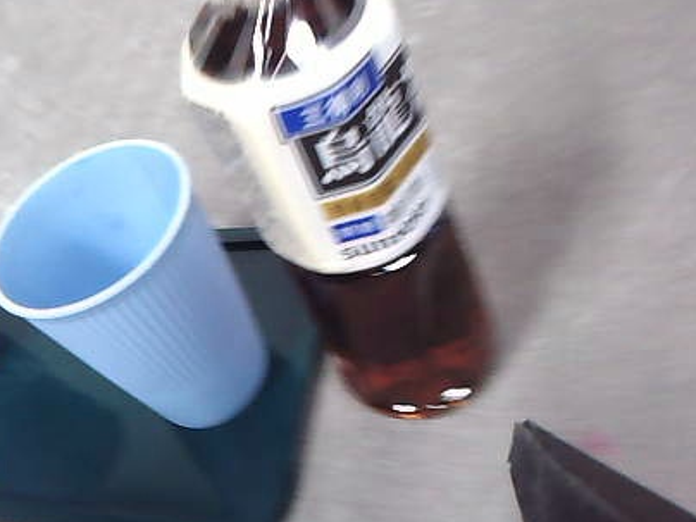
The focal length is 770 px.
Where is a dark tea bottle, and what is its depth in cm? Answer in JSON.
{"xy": [293, 55], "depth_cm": 18.1}
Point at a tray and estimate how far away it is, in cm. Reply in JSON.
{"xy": [87, 464], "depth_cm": 34.3}
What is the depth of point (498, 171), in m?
0.366
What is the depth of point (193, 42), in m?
0.197
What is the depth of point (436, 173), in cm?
22.3
